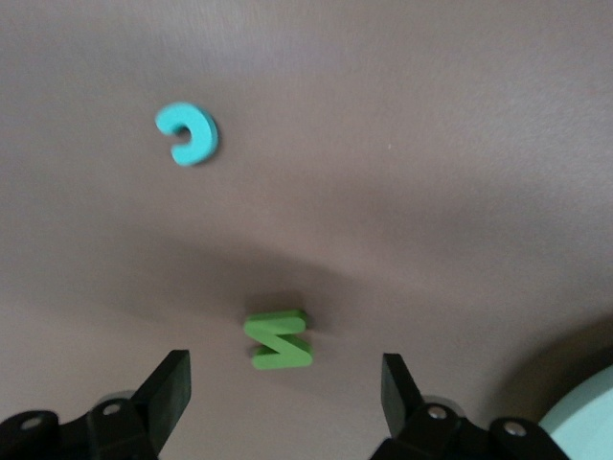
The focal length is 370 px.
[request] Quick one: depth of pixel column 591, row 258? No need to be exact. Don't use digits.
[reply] Seventeen centimetres
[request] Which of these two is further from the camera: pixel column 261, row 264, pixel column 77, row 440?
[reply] Pixel column 261, row 264
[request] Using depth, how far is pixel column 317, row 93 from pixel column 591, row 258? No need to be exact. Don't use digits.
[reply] Fifteen centimetres
